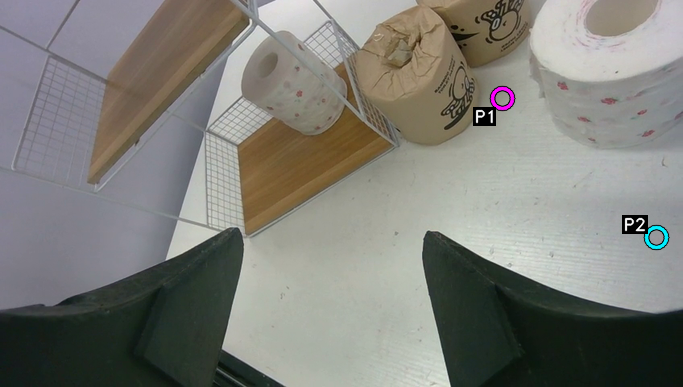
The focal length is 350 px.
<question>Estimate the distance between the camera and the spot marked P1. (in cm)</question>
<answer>That's 39.5 cm.</answer>
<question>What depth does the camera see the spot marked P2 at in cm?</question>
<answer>The camera is 28.1 cm from the spot marked P2.</answer>
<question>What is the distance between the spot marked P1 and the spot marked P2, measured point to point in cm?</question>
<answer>It's about 19.6 cm.</answer>
